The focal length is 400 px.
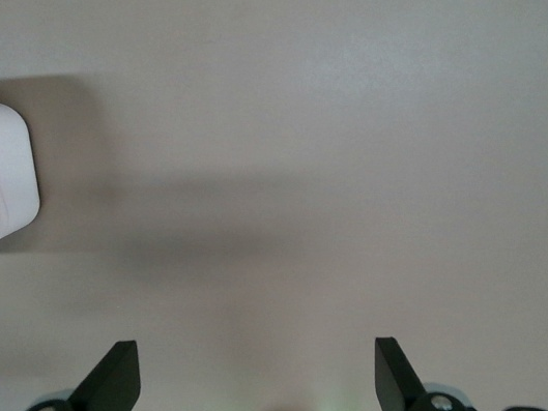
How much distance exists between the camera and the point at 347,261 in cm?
63.4

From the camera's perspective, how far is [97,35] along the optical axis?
0.587 metres

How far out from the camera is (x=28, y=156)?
2.010 ft

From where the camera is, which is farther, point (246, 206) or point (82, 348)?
point (82, 348)

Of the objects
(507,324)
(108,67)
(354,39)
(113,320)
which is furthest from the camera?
(113,320)

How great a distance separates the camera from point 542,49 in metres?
0.537

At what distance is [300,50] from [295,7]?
0.057m

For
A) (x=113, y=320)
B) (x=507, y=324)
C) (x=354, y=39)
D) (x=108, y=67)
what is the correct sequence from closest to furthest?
(x=354, y=39) < (x=108, y=67) < (x=507, y=324) < (x=113, y=320)

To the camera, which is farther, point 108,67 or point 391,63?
point 108,67

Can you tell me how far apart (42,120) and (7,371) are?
466mm

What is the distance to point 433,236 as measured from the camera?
24.11 inches

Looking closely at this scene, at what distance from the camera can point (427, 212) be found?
0.605 m

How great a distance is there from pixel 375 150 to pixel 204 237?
29.8 centimetres

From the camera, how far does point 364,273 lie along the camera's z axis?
0.636 meters

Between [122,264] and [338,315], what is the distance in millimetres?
365

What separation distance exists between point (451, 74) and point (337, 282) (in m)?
0.354

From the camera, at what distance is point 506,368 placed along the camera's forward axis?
653mm

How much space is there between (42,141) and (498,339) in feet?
2.610

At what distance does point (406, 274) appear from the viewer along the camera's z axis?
0.631 meters

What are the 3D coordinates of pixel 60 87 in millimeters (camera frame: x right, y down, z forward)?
(-323, -179, 610)

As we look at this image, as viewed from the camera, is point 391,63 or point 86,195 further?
point 86,195

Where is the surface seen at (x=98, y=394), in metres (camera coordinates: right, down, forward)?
(-0.051, 0.056, 0.119)

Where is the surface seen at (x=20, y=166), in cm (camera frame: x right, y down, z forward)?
(-37.1, -5.8, 59.0)
